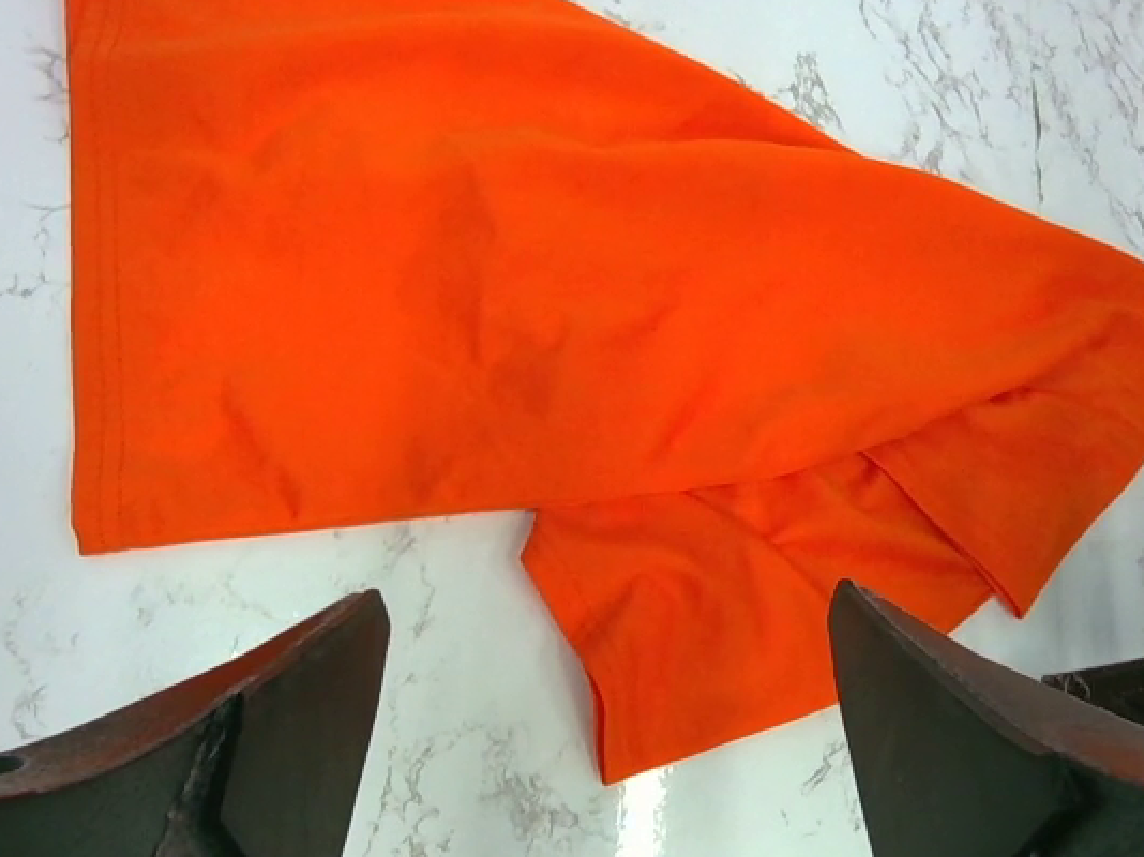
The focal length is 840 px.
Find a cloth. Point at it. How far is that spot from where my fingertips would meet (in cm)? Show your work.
Where the fingertips would meet: at (604, 612), depth ≈ 14.9 cm
Cloth: at (427, 251), depth ≈ 36.9 cm
Ahead = object depth - fingertip depth = 36.9 - 14.9 = 22.0 cm
Right of the fingertips ≈ -8.0 cm
Down from the fingertips ≈ -13.1 cm
Total distance = sqrt(ahead^2 + right^2 + down^2) = sqrt(22.0^2 + (-8.0)^2 + (-13.1)^2) = 26.8 cm
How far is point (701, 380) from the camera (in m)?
0.39
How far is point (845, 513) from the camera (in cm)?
39.3
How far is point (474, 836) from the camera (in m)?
0.33
